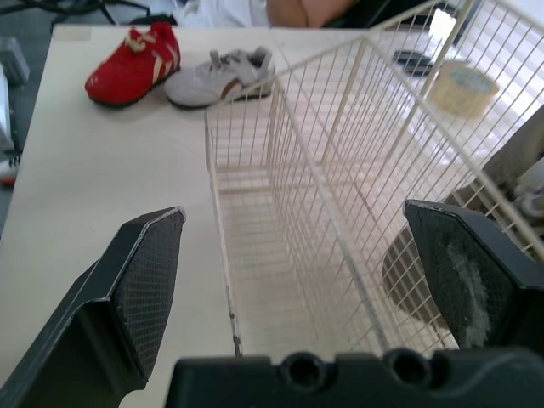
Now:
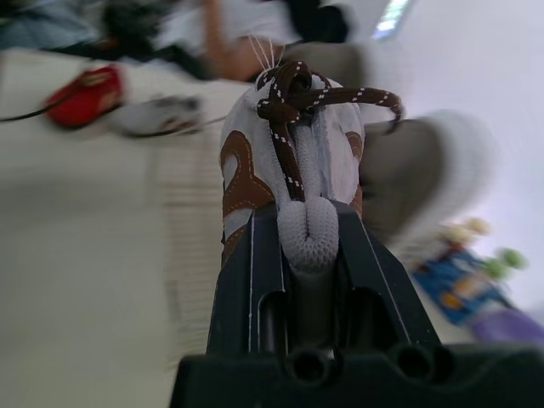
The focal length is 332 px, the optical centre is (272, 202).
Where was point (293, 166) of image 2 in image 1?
moved
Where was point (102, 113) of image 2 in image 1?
[155, 84]
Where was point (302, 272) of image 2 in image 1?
moved
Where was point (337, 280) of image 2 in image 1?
on the gripper
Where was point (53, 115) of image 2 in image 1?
[99, 91]
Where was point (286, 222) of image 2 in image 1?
moved
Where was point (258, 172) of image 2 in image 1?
moved
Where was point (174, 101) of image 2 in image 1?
[237, 57]
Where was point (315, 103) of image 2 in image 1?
moved
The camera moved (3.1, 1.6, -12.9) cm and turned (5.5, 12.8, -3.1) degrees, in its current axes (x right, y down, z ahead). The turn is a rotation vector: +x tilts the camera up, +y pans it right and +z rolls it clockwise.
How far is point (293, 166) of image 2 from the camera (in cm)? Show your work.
Same point in image 1: it moved, so can't triangulate
Depth by eye ≈ 8.4 cm
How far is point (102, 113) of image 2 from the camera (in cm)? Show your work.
Same point in image 1: (155, 84)
Lens distortion: small
Corrected for the turn = (155, 84) rotated by (-5.5, -12.8, 3.1) degrees = (75, 100)
Disparity in x = 75 - 102 = -27 px
Pixels from centre = 75 - 272 = -197 px
Depth = (focal length × move right - pixels from centre × move ahead) / disparity = (332 × 3.1 - (-197) × (-12.9)) / (-27) = (1029.2 - 2541.3) / (-27) = -1512.1 / (-27) = 56.0 cm
